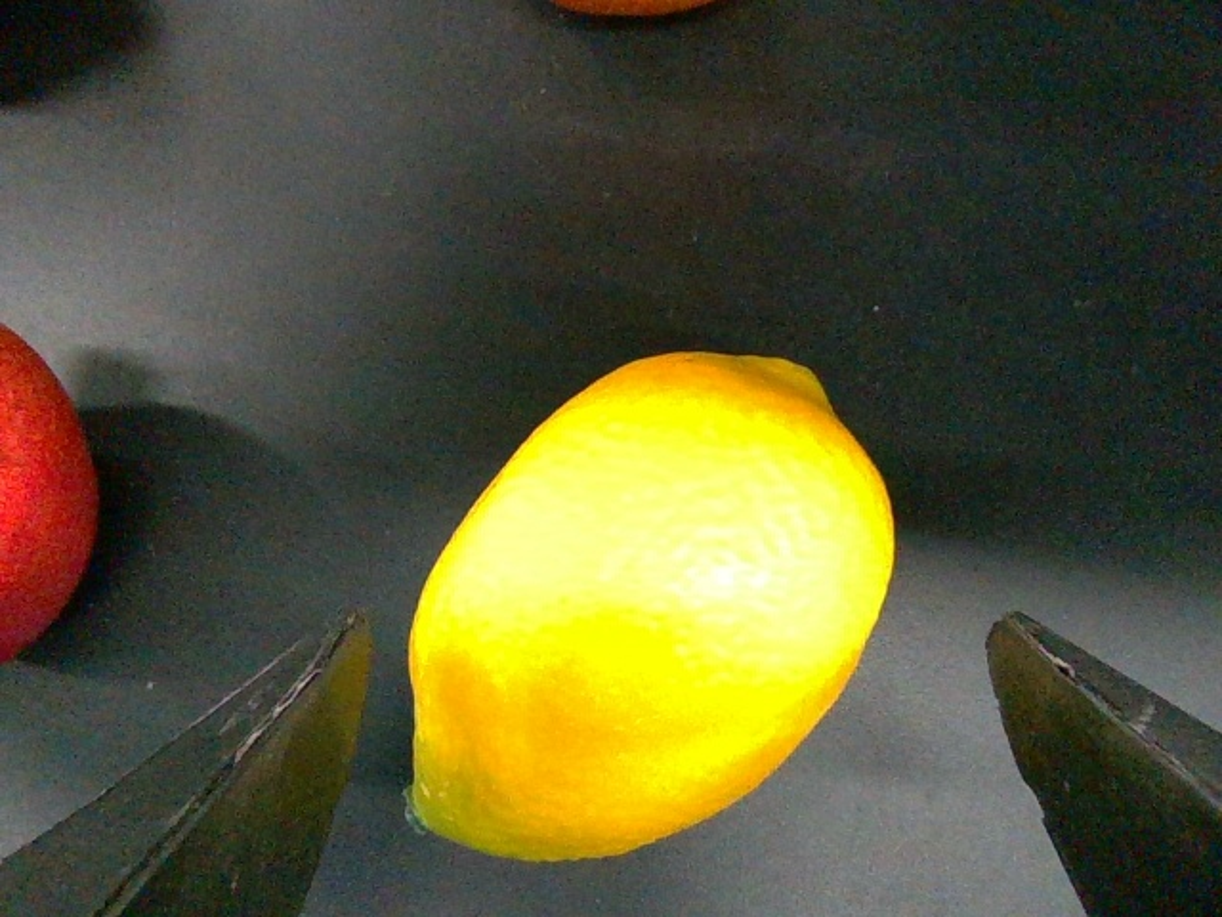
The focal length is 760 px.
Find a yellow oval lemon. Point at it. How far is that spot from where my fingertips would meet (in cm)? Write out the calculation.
Where the fingertips would meet: at (670, 638), depth ≈ 10.0 cm
Yellow oval lemon: at (659, 602), depth ≈ 9.8 cm
Forward = object depth - fingertip depth = 9.8 - 10.0 = -0.2 cm
Right of the fingertips ≈ -0.2 cm
Down from the fingertips ≈ -0.5 cm
Total distance = sqrt(forward^2 + right^2 + down^2) = sqrt((-0.2)^2 + (-0.2)^2 + (-0.5)^2) = 0.6 cm
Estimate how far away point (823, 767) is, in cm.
15.8
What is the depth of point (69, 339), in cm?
19.0
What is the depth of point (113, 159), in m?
0.202
